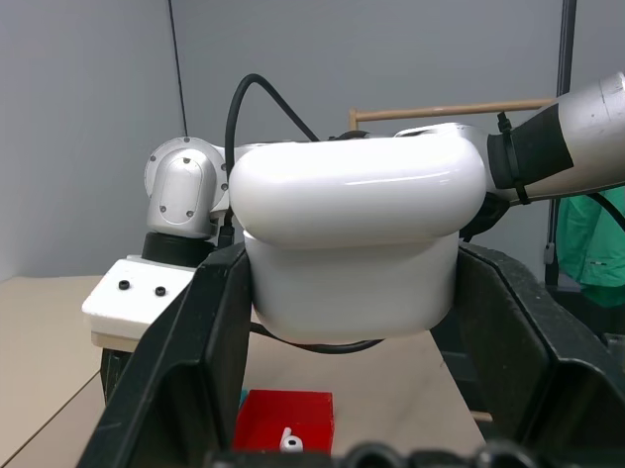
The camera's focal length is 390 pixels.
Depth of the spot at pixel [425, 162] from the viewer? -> ~0.074 metres
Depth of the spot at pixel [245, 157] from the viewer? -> ~0.079 metres
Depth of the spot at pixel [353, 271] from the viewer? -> ~0.088 metres
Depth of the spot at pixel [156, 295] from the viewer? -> ~0.218 metres
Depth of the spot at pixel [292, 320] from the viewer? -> ~0.093 metres
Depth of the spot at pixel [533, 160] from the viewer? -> ~0.261 metres
